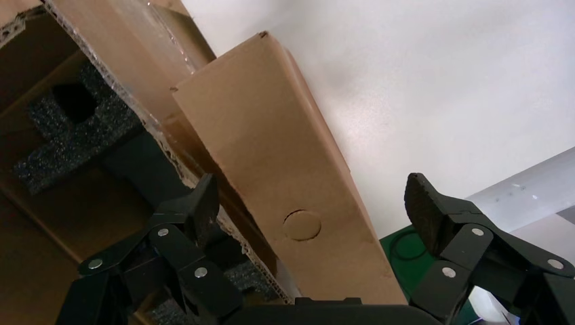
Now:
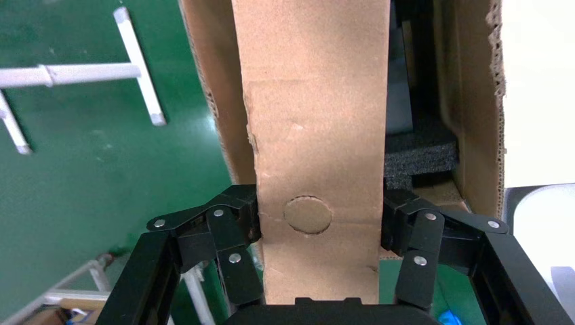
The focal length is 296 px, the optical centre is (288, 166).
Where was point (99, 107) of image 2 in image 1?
out of view
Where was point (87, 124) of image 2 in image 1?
out of view
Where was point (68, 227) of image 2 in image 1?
out of view
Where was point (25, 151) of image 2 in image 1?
out of view
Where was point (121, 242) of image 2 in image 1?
out of view
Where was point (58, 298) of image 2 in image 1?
out of view
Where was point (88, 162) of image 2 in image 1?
out of view
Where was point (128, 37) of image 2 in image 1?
out of view
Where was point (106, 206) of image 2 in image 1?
out of view
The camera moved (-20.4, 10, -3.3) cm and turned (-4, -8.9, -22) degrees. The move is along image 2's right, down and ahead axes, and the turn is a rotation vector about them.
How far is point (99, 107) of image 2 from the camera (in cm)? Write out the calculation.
Match in image 1: out of view, so can't triangulate
Depth ~ 143.7 cm
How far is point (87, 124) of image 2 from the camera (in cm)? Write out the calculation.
Match in image 1: out of view, so can't triangulate
Depth ~ 150.1 cm
